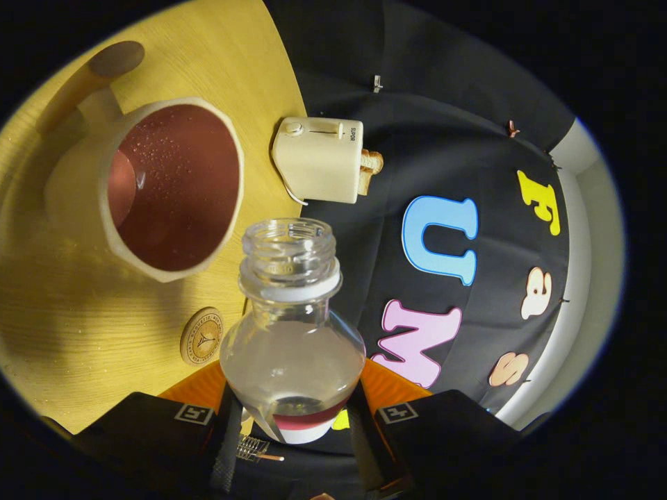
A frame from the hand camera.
distance from camera to the cream toaster located at 319,158? No need to be exact.
Answer: 35 cm
For my depth test, please say which of pixel 134,340 and the small round wooden coaster located at 202,337 is the farther object.
Answer: the small round wooden coaster located at 202,337
In this image, which is closer: pixel 109,316 or pixel 397,257?
Answer: pixel 109,316
If I'm looking through this camera, how far away is pixel 389,116? No need to be exact.
Answer: 79 cm
What's the depth of pixel 482,242 in this frame? No need to be exact.
Answer: 72 cm
I'd like the distance from the camera to pixel 445,280. No need to be exact.
Answer: 70 cm
Estimate how far from the lens pixel 429,234 is. No need to be exact.
Answer: 72 cm
What distance separates the cream toaster located at 319,158 from the small round wooden coaster located at 202,337? No need to be exact.
Answer: 35 cm
